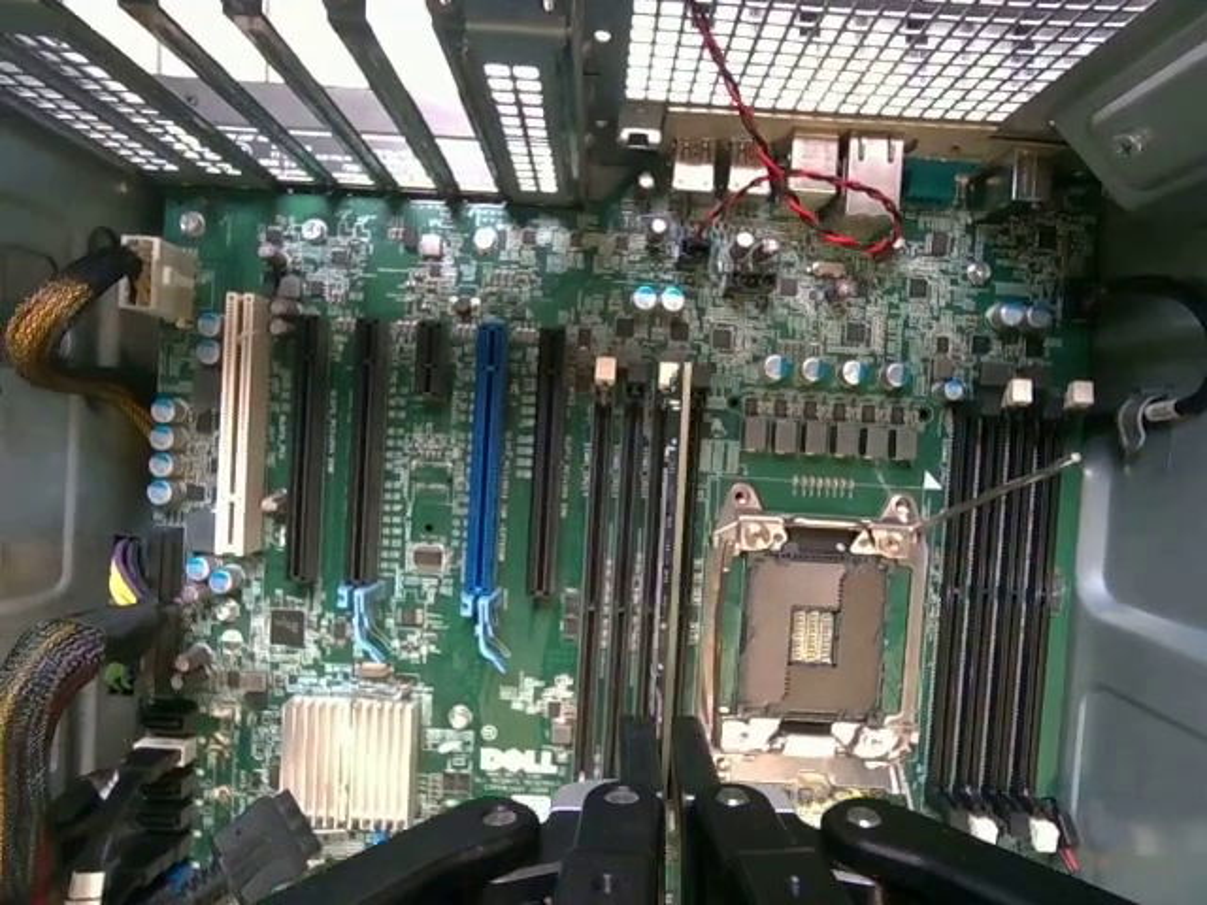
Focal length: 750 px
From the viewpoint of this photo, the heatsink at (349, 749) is 0.252 m away.
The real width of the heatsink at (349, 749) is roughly 0.045 m.
